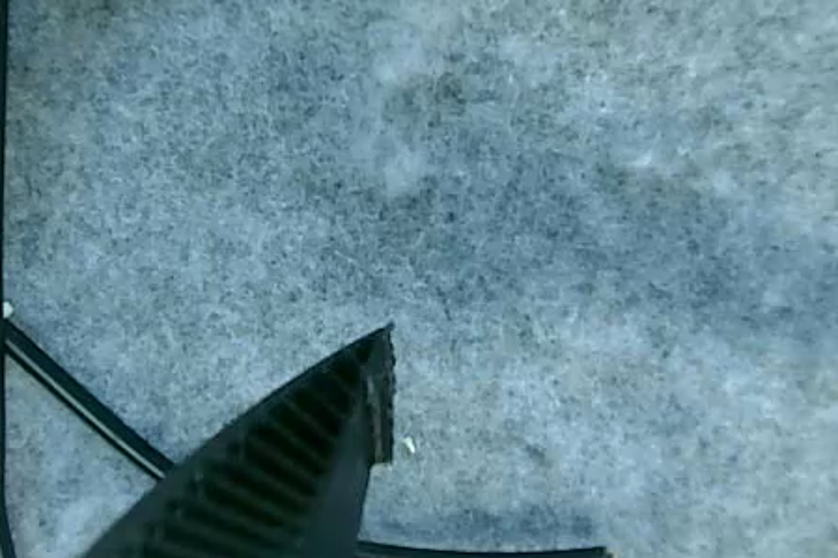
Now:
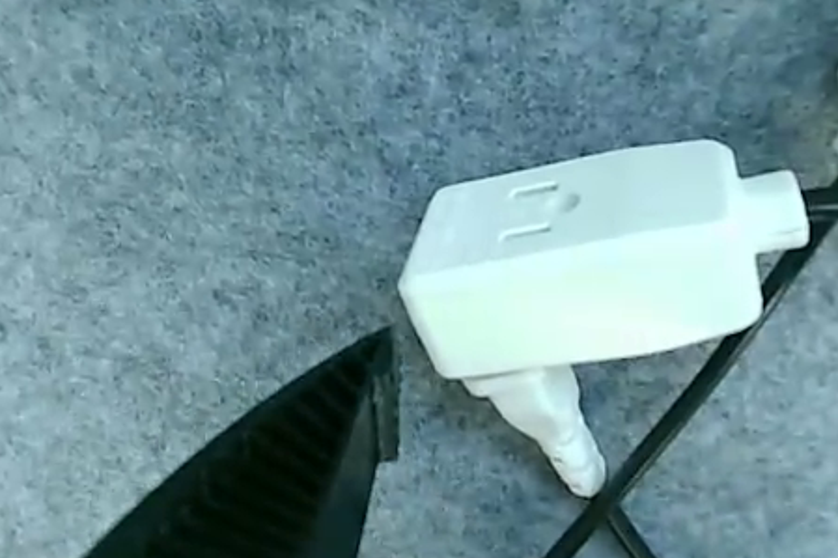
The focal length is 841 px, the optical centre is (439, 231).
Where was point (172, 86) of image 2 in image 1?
out of view
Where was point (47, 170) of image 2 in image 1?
out of view
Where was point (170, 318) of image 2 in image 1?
out of view
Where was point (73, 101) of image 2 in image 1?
out of view
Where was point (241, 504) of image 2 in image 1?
on the gripper
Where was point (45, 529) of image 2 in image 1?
out of view
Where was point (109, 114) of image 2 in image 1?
out of view
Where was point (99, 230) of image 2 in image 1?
out of view
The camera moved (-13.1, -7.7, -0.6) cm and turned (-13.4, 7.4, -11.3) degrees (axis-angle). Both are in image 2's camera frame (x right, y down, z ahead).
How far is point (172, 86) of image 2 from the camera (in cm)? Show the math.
Match in image 1: out of view, so can't triangulate
Depth: about 16.7 cm
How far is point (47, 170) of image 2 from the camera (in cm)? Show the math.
Match in image 1: out of view, so can't triangulate
Depth: about 17.6 cm
